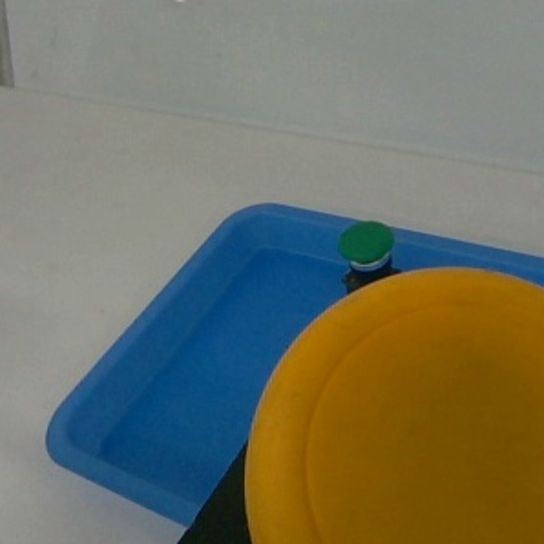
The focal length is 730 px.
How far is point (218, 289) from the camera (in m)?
0.578
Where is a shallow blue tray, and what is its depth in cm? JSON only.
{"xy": [152, 426], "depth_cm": 49.3}
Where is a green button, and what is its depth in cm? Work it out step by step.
Location: (367, 243)
Edges: (349, 261), (385, 225)
Apparent size = sqrt((385 - 349)^2 + (261 - 225)^2) = 51 px
Actual size: about 3.5 cm
Depth = focal length * actual size / apparent size = 730 * 3.5 / 51 = 50.1 cm
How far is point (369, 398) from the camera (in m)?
0.066
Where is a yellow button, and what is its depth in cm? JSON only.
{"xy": [466, 482], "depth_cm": 6.2}
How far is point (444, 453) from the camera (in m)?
0.063
